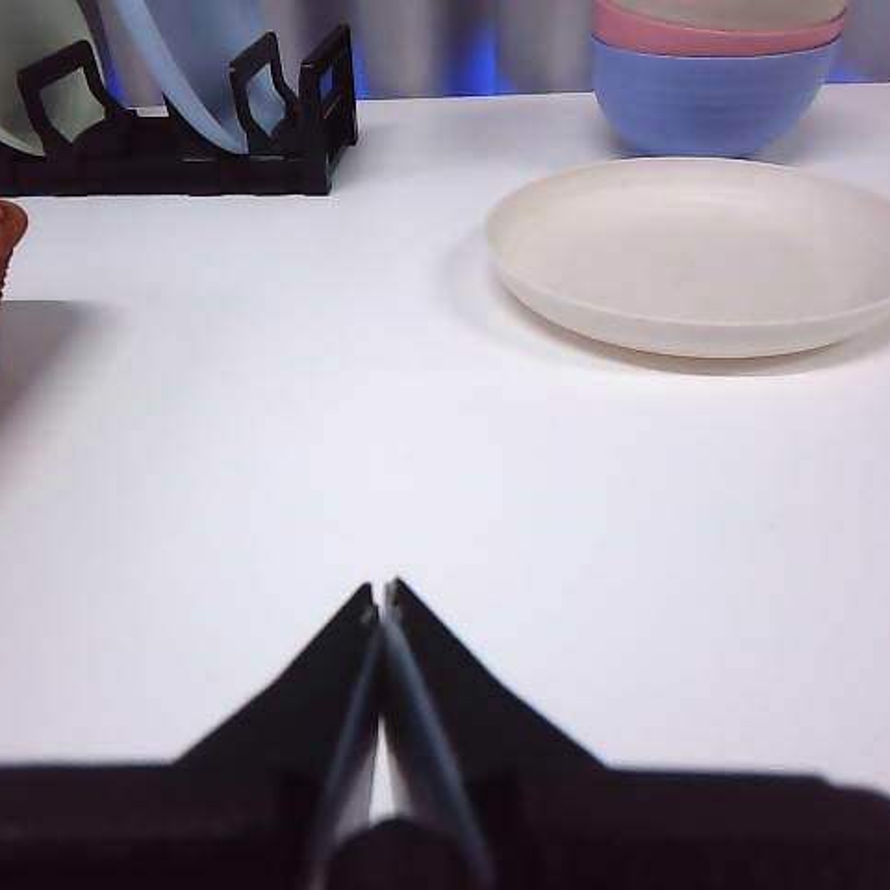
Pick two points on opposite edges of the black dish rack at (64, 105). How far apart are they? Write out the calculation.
Physical size ≈ 10.2 cm
Edges: (62, 50), (68, 192)
Size in pixels = √((68 - 62)² + (192 - 50)²) = 142 px
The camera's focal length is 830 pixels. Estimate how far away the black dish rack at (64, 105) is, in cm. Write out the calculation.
Depth = focal length · physical size / size in pixels = 830 · 10.2 / 142 = 59.6 cm
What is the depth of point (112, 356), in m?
0.394
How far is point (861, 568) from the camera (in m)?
0.257
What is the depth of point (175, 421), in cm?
34.7
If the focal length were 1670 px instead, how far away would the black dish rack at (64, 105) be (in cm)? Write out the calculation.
Depth = focal length · physical size / size in pixels = 1670 · 10.2 / 142 = 120.0 cm
